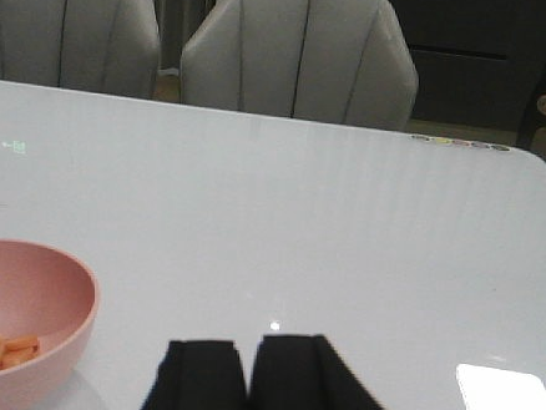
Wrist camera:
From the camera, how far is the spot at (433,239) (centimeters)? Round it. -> 60
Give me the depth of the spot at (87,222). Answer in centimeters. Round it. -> 54
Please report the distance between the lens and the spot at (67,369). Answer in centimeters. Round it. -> 31
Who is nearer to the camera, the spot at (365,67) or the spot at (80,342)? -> spot at (80,342)
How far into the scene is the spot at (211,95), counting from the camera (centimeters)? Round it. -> 126
